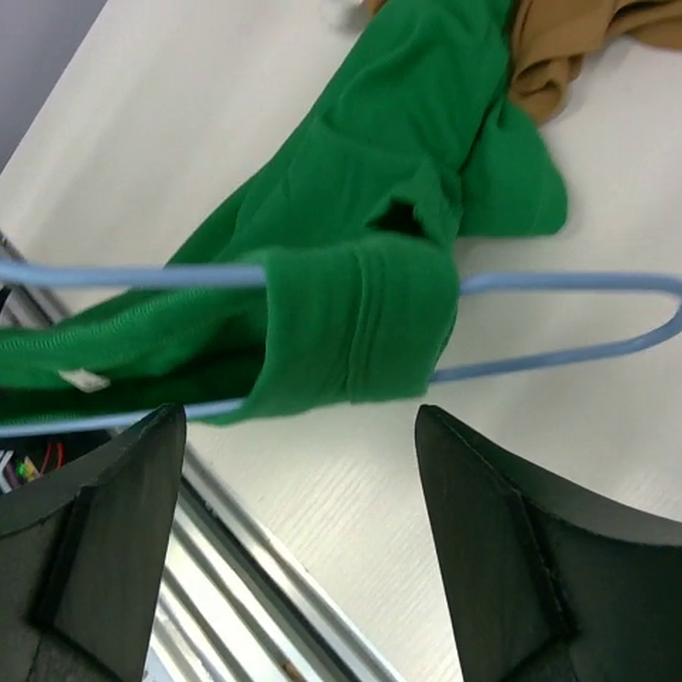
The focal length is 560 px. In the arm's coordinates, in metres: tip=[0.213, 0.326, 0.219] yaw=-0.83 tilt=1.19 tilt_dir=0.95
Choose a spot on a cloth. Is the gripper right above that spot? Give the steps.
Cloth: pixel (553, 34)
Going straight down, the gripper lands at: (464, 461)
Error right in the picture ≈ 0.080 m
Error up in the picture ≈ 0.241 m
Picture right, in the arm's axes = (cos(yaw), sin(yaw)) = (cos(-0.83), sin(-0.83)) = (0.675, -0.738)
Picture up, in the arm's axes = (-sin(yaw), cos(yaw)) = (0.738, 0.675)
Move = error right × picture right + error up × picture up = 0.080 × (0.675, -0.738) + 0.241 × (0.738, 0.675) = (0.232, 0.104) m
Goal = tip + move = (0.213, 0.326) + (0.232, 0.104) = (0.445, 0.430) m
Distance to move = √(0.232² + 0.104²) = 0.254 m
Lined up (within 0.02 m)? 0.254 ≥ 0.02, so no
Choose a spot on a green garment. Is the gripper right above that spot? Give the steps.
Green garment: pixel (411, 155)
Going straight down, the gripper lands at: (464, 461)
Error right in the picture ≈ -0.007 m
Error up in the picture ≈ 0.182 m
Picture right, in the arm's axes = (cos(yaw), sin(yaw)) = (cos(-0.83), sin(-0.83)) = (0.675, -0.738)
Picture up, in the arm's axes = (-sin(yaw), cos(yaw)) = (0.738, 0.675)
Move = error right × picture right + error up × picture up = -0.007 × (0.675, -0.738) + 0.182 × (0.738, 0.675) = (0.130, 0.128) m
Goal = tip + move = (0.213, 0.326) + (0.130, 0.128) = (0.343, 0.454) m
Distance to move = √(0.130² + 0.128²) = 0.182 m
Lined up (within 0.02 m)? 0.182 ≥ 0.02, so no
